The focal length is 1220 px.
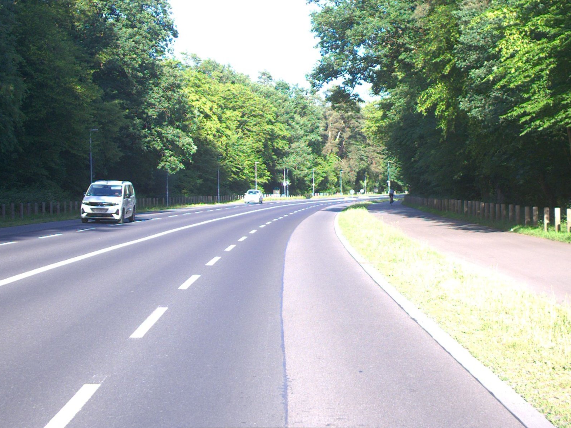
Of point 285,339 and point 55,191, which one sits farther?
point 55,191

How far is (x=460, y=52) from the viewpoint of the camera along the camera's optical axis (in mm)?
47898

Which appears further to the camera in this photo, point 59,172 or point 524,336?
point 59,172

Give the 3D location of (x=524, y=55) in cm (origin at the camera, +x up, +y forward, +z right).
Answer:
(417, 3239, 631)

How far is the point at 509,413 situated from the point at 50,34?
63295 millimetres

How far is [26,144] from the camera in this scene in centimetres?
6966

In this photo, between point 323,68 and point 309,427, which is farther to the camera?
point 323,68

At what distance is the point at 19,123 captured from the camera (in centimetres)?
6122

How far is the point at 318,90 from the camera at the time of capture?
69.7m

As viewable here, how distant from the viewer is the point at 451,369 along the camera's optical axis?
10459mm

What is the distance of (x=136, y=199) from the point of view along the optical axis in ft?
174

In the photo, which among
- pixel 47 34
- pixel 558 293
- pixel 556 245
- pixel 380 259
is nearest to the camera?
pixel 558 293

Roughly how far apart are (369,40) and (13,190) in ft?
72.6

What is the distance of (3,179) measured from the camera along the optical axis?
69.5m

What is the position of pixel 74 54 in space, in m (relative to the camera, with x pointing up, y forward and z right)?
(9.49, 73.07, -12.62)

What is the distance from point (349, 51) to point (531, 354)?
173 feet

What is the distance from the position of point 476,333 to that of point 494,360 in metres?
1.99

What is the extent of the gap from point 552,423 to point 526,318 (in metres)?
5.88

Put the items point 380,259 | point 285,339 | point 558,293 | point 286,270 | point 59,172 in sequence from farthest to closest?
point 59,172 → point 380,259 → point 286,270 → point 558,293 → point 285,339

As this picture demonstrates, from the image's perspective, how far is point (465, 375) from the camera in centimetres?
1013

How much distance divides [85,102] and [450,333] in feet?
196

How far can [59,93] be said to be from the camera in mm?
68629

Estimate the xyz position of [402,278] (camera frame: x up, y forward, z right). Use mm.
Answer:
(-1077, 20426, 1958)
